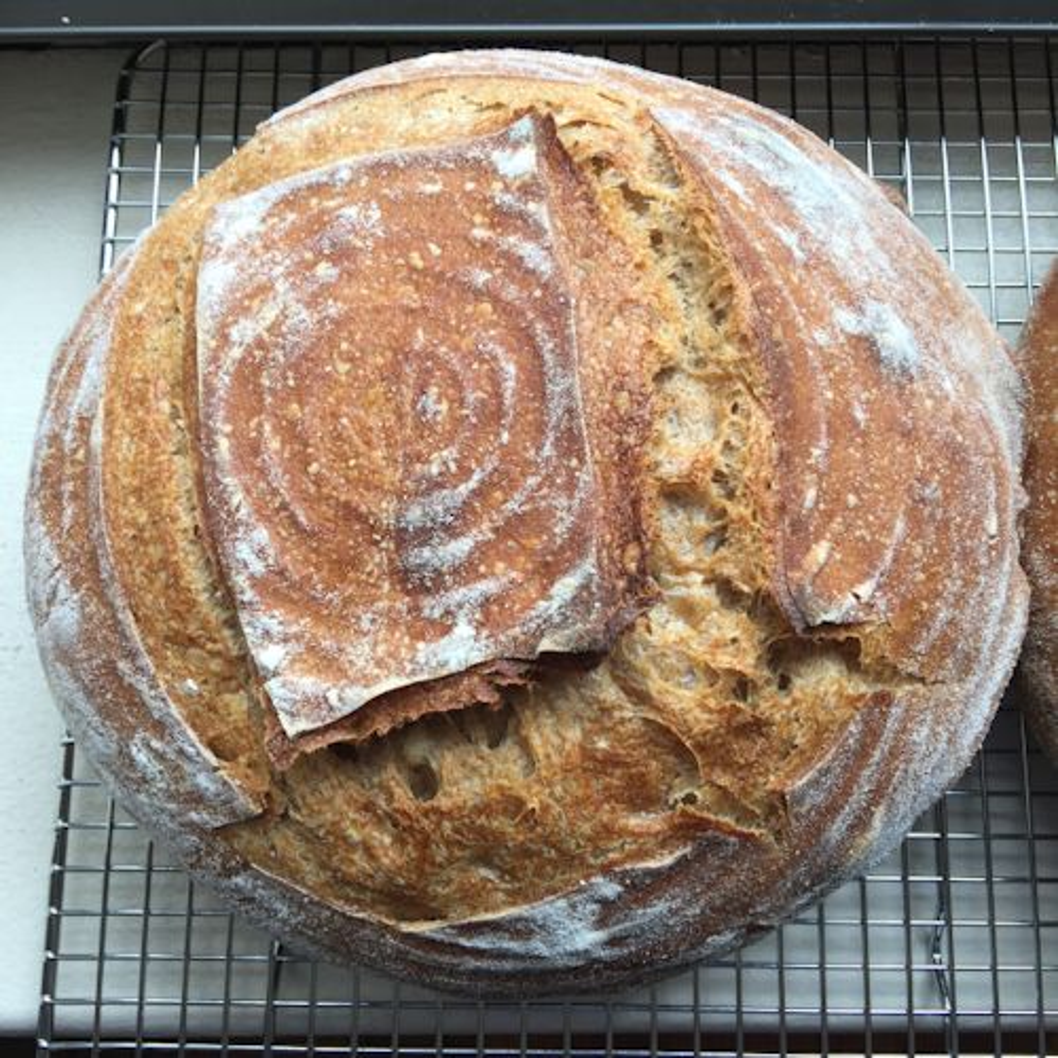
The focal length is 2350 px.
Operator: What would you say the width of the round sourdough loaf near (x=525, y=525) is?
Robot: ~24.5 cm
